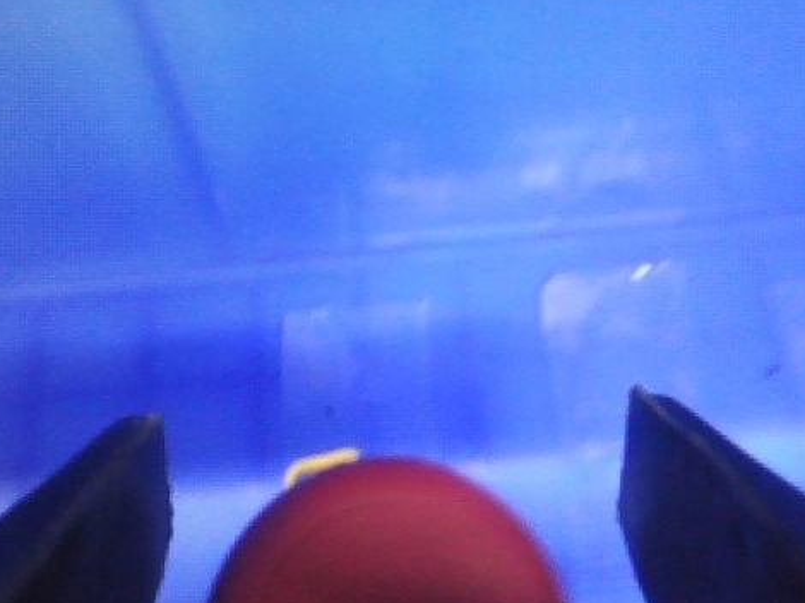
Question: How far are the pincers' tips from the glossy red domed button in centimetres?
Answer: roughly 2.6 cm

